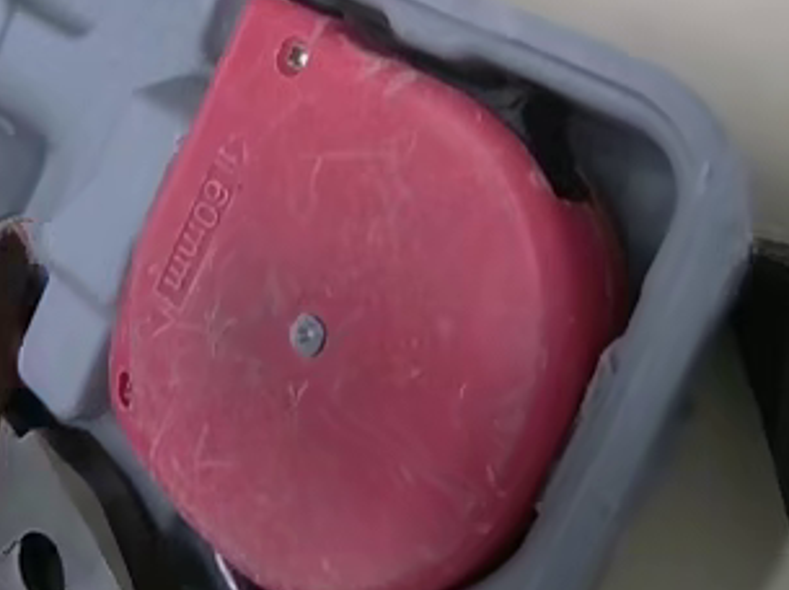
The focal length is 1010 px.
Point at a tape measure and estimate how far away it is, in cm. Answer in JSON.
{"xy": [360, 296], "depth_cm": 10.3}
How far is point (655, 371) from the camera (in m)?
0.085
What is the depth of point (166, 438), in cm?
11.6
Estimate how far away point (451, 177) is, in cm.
9.8
